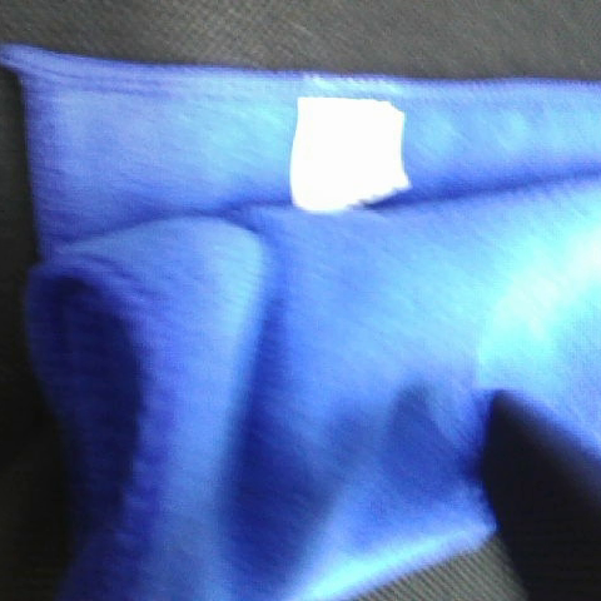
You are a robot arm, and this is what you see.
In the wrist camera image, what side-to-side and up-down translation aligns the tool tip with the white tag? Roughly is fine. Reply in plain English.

Lining up the fingers on the white tag means moving them 13 mm right and 46 mm up.

